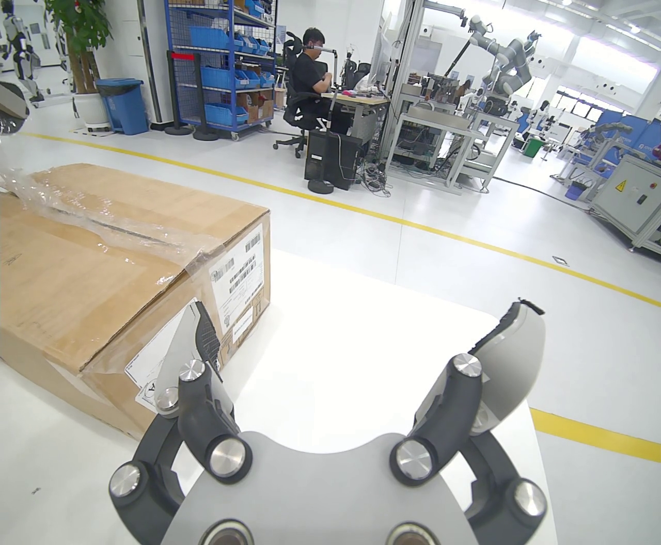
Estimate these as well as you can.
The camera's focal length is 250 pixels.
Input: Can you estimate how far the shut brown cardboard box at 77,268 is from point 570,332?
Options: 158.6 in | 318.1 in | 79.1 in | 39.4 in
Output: 79.1 in
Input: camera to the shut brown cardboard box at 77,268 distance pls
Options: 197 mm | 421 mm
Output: 197 mm
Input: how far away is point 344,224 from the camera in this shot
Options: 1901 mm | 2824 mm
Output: 1901 mm
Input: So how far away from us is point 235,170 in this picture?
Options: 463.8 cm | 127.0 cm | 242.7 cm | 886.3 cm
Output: 242.7 cm
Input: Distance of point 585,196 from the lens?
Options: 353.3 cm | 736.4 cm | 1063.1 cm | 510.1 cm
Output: 353.3 cm
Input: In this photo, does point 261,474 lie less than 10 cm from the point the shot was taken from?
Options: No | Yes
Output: Yes
